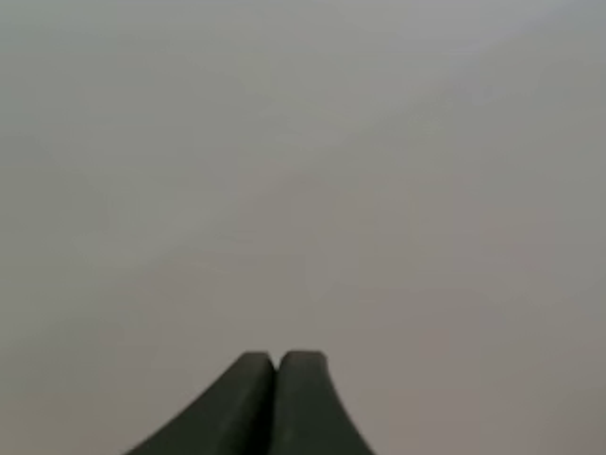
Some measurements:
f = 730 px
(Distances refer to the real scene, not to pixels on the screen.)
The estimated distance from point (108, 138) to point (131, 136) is 1.3 cm.
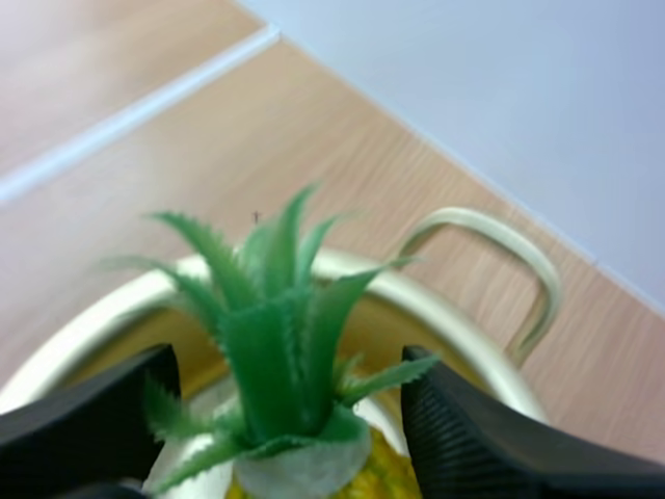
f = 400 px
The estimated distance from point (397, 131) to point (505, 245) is 9.9 cm.
